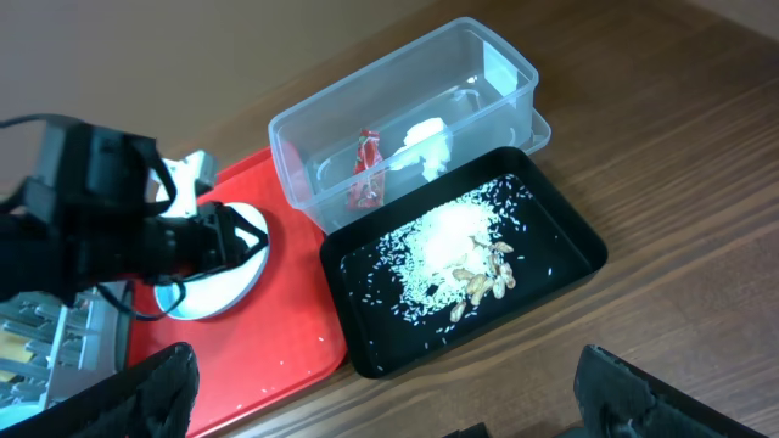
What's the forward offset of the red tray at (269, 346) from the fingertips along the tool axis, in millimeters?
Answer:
about 288 millimeters
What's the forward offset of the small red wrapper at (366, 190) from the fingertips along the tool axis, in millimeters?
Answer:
about 353 millimeters
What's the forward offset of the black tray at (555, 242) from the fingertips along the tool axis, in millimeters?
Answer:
about 302 millimeters
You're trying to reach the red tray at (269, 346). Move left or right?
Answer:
left
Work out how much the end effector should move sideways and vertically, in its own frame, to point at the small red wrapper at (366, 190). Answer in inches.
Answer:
left by 0.9 inches; down by 3.5 inches
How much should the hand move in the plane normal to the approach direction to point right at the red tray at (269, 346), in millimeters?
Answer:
left by 139 millimeters; down by 261 millimeters
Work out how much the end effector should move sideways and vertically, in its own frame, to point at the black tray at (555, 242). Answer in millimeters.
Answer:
right by 180 millimeters; down by 128 millimeters
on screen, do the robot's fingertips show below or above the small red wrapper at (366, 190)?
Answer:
below
